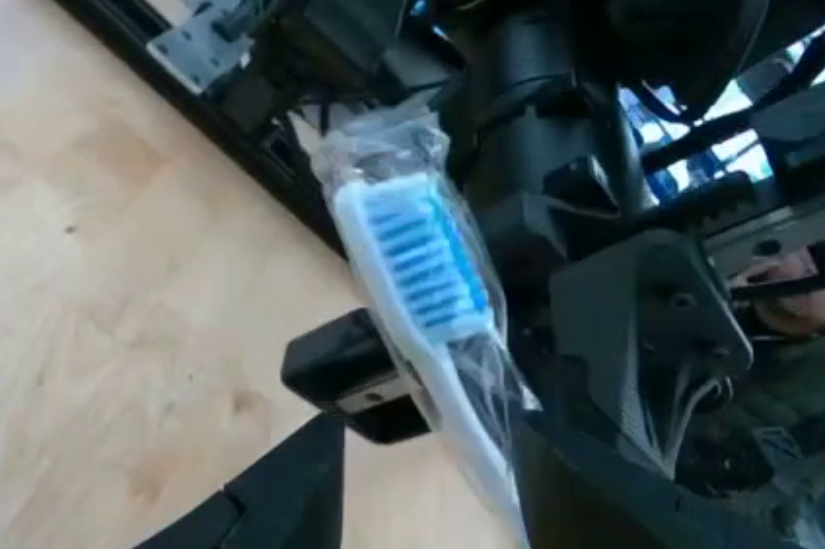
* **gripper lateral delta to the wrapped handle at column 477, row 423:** 0.9 centimetres right
